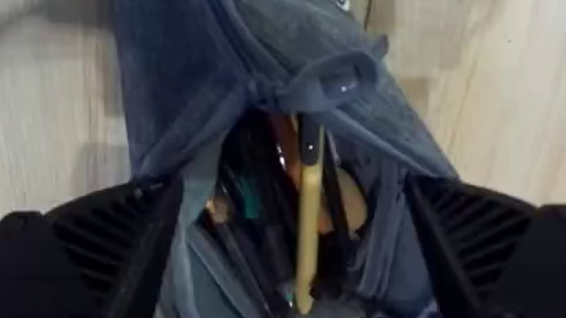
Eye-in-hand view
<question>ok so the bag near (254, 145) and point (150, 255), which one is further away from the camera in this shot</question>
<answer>bag near (254, 145)</answer>
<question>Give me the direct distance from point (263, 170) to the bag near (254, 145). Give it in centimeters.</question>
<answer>1.3</answer>
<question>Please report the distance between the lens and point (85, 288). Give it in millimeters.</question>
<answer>124</answer>
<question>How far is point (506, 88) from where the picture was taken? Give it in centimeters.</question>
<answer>28.2</answer>
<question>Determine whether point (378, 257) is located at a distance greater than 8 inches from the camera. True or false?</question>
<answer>True.</answer>
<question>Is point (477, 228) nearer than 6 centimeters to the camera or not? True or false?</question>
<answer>False.</answer>
